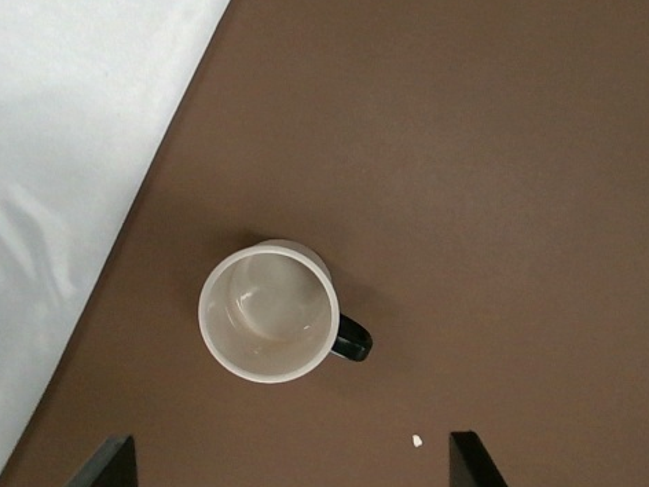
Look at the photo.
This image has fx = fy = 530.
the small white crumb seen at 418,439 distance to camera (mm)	453
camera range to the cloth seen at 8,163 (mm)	435
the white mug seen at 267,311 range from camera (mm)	443
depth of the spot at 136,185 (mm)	435
